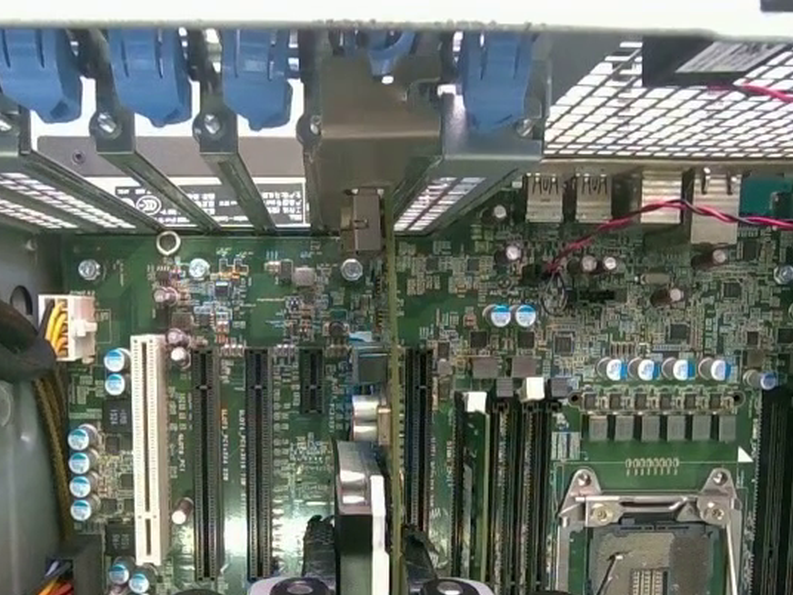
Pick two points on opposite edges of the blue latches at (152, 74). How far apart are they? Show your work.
Real span ≈ 1.2 cm
Edge pixels: (115, 82), (185, 68)
Apparent span = √((185 - 115)² + (82 - 68)²) = 71 px
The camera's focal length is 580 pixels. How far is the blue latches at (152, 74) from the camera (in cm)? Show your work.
Distance from the camera = focal length · real span / apparent span = 580 · 1.2 / 71 = 9.8 cm
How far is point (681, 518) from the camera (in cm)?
23.2
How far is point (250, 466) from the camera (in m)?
0.228
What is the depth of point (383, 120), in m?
0.113
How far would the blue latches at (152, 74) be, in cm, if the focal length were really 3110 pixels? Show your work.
Distance from the camera = focal length · real span / apparent span = 3110 · 1.2 / 71 = 52.6 cm
